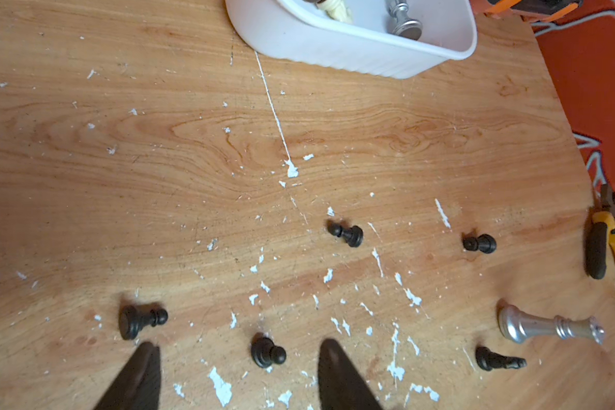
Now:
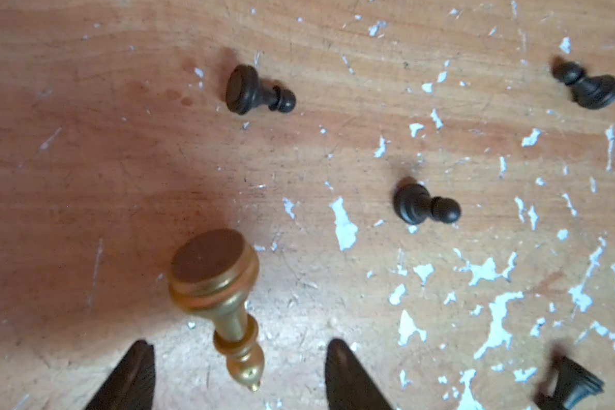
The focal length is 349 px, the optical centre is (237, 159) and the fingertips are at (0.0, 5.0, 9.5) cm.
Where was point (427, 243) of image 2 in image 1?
[282, 375]
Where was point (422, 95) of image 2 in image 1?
[252, 275]
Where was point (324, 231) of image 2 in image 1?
[207, 397]
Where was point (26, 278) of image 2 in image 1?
out of view
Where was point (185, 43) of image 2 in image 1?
[85, 301]
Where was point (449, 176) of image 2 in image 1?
[284, 321]
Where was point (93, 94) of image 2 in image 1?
[22, 363]
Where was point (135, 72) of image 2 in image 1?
[51, 334]
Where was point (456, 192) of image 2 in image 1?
[291, 330]
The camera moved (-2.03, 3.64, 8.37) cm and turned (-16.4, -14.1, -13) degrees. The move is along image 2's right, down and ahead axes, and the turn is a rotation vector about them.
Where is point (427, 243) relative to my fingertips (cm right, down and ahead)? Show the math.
Same point in image 1: (282, 375)
Lens distortion: small
Without the rotation = (282, 375) rotated by (16.4, 14.1, 13) degrees = (326, 275)
Shift in x = 326 - 427 = -101 px
Pixels from centre = 326 - 237 = 89 px
Depth = (focal length * move right - pixels from centre * move ahead) / shift = (349 * (-2.03) - 89 * 8.37) / (-101) = (-708.47 - 744.93) / (-101) = -1453.4 / (-101) = 14.4 cm
Right of the camera ≈ 7.8 cm
Down from the camera ≈ 3.3 cm
From the fingertips = (right, down, depth) - fingertips = (7.8, 3.3, 14.4) - (0.0, 5.0, 9.5) = (7.8, -1.7, 4.9) cm
Would closing now pinch that exact spot? no
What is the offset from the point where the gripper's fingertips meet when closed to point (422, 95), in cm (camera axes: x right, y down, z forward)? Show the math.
Same point in image 1: (252, 275)
Lens distortion: small
Without the rotation = (252, 275) rotated by (16.4, 14.1, 13) degrees = (322, 184)
Shift in x = 322 - 422 = -100 px
Pixels from centre = 322 - 237 = 85 px
Depth = (focal length * move right - pixels from centre * move ahead) / shift = (349 * (-2.03) - 85 * 8.37) / (-100) = (-708.47 - 711.45) / (-100) = -1419.92 / (-100) = 14.2 cm
Right of the camera ≈ 7.5 cm
Down from the camera ≈ -2.4 cm
From the fingertips = (right, down, depth) - fingertips = (7.5, -2.4, 14.2) - (0.0, 5.0, 9.5) = (7.5, -7.4, 4.7) cm
Would closing now pinch that exact spot? no
